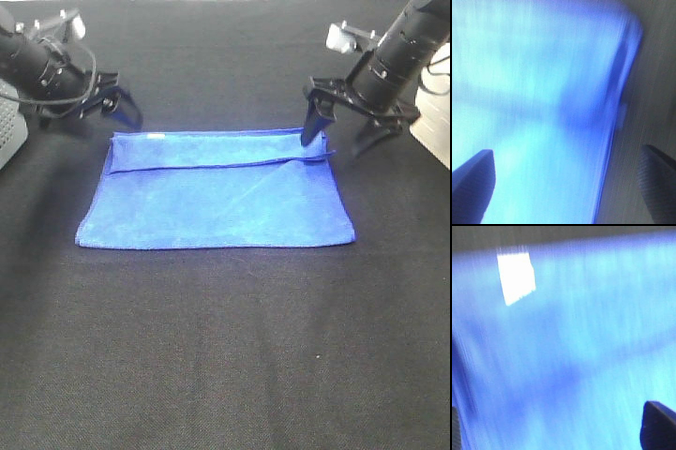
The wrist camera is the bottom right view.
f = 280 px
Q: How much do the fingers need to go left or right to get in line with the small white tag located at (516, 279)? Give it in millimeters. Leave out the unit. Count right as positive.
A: -22
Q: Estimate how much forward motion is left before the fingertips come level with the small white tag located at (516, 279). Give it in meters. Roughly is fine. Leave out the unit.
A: 0.11
